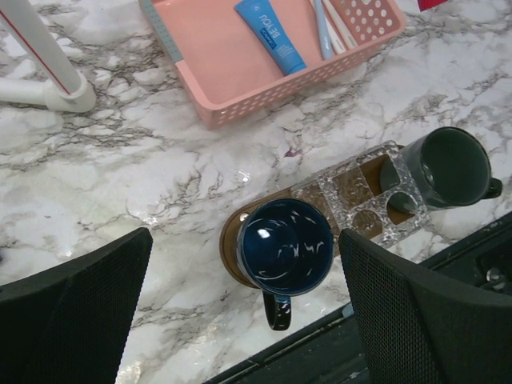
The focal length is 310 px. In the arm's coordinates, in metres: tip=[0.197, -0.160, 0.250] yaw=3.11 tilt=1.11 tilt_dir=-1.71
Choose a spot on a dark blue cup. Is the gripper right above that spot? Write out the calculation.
Dark blue cup: at (285, 238)
Spot straight below the gripper: (208, 254)
Gap right in the picture: about 0.083 m
Gap up in the picture: about 0.019 m
Picture right, in the arm's axes = (cos(yaw), sin(yaw)) = (cos(3.11), sin(3.11)) = (-1.000, 0.032)
Picture up, in the arm's axes = (-sin(yaw), cos(yaw)) = (-0.032, -1.000)
Move = gap right * picture right + gap up * picture up = 0.083 * (-1.000, 0.032) + 0.019 * (-0.032, -1.000) = (-0.084, -0.016) m
Goal = tip + move = (0.197, -0.160) + (-0.084, -0.016) = (0.113, -0.176) m
Length of the move = sqrt((-0.084)^2 + (-0.016)^2) = 0.086 m
Lined up (within 0.02 m)? 0.086 >= 0.02, so no
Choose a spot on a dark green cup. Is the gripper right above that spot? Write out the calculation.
Dark green cup: at (446, 162)
Spot straight below the gripper: (208, 254)
Gap right in the picture: about 0.286 m
Gap up in the picture: about 0.114 m
Picture right, in the arm's axes = (cos(yaw), sin(yaw)) = (cos(3.11), sin(3.11)) = (-1.000, 0.032)
Picture up, in the arm's axes = (-sin(yaw), cos(yaw)) = (-0.032, -1.000)
Move = gap right * picture right + gap up * picture up = 0.286 * (-1.000, 0.032) + 0.114 * (-0.032, -1.000) = (-0.290, -0.105) m
Goal = tip + move = (0.197, -0.160) + (-0.290, -0.105) = (-0.093, -0.265) m
Length of the move = sqrt((-0.290)^2 + (-0.105)^2) = 0.308 m
Lined up (within 0.02 m)? 0.308 >= 0.02, so no
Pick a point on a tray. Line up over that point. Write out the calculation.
Tray: at (228, 74)
Spot straight below the gripper: (208, 254)
Gap right in the picture: about 0.015 m
Gap up in the picture: about 0.239 m
Picture right, in the arm's axes = (cos(yaw), sin(yaw)) = (cos(3.11), sin(3.11)) = (-1.000, 0.032)
Picture up, in the arm's axes = (-sin(yaw), cos(yaw)) = (-0.032, -1.000)
Move = gap right * picture right + gap up * picture up = 0.015 * (-1.000, 0.032) + 0.239 * (-0.032, -1.000) = (-0.023, -0.239) m
Goal = tip + move = (0.197, -0.160) + (-0.023, -0.239) = (0.174, -0.399) m
Length of the move = sqrt((-0.023)^2 + (-0.239)^2) = 0.240 m
Lined up before the move (within 0.02 m)? 0.240 >= 0.02, so no
